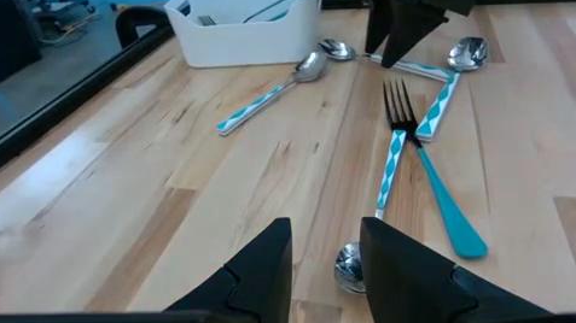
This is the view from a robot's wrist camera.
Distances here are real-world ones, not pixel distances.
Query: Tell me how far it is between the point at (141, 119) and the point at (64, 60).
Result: 312.4 cm
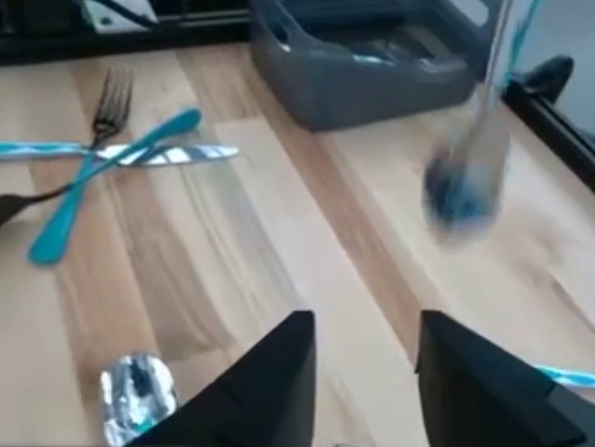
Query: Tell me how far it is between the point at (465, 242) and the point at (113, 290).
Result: 23.4 cm
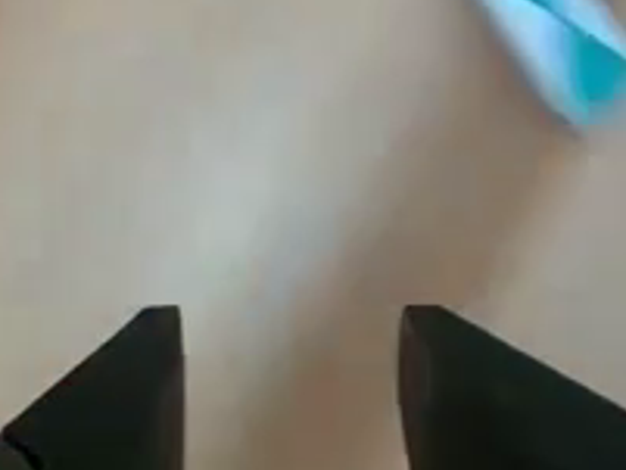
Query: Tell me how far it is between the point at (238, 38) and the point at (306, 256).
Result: 4.0 cm
